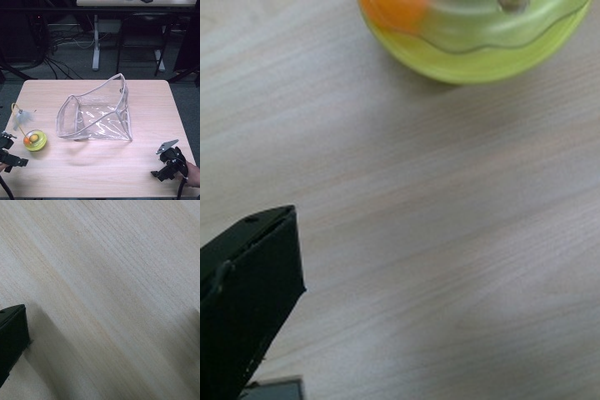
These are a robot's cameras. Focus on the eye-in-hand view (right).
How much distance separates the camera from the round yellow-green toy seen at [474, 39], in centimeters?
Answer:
11.3 cm or so.
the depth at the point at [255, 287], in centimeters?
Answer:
Close to 7.7 cm.
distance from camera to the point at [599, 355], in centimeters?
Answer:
It's roughly 15.8 cm from the lens.
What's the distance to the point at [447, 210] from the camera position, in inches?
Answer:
Roughly 6.5 in.
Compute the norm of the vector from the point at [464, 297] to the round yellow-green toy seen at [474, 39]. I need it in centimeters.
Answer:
Somewhere around 10.9 cm.
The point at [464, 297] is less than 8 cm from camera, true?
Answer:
Nope
